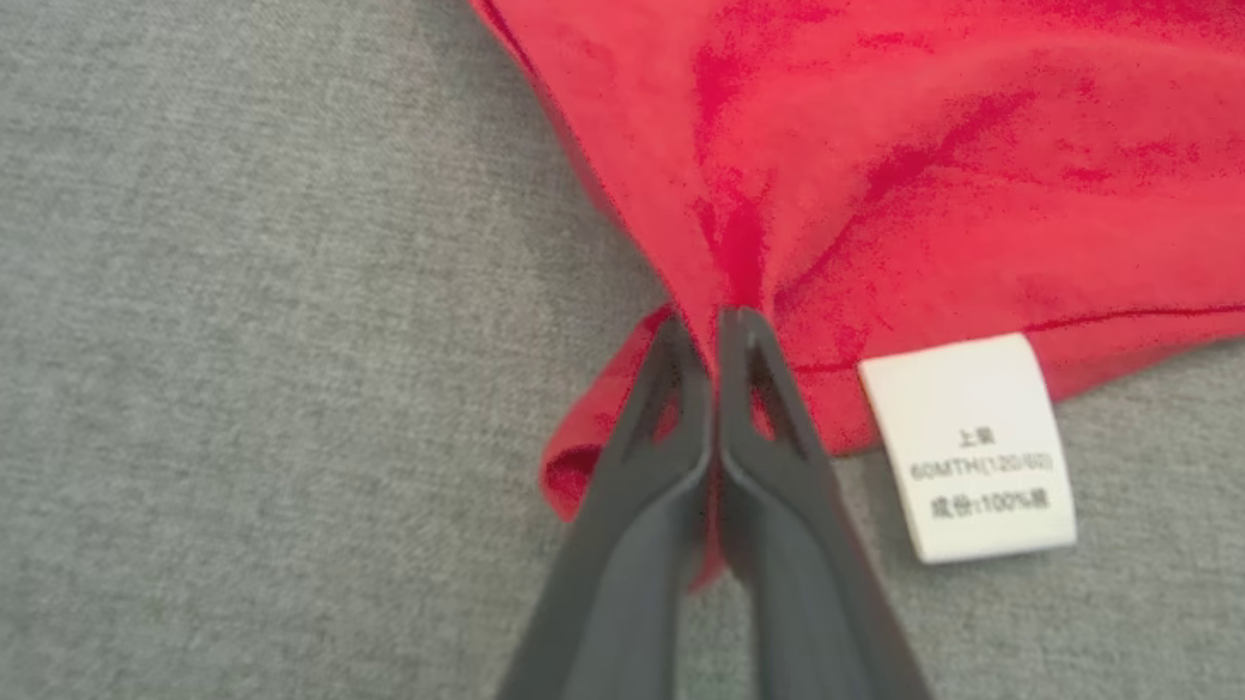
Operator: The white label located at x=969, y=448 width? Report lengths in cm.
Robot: Approximately 2.4 centimetres
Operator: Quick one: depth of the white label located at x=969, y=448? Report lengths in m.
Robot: Approximately 0.114 metres
